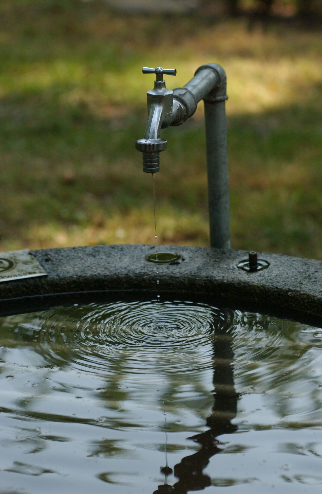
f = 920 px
(1) how wide is the ribbed hose adapter, more than 0.08 m? (yes/no)
Solution: no
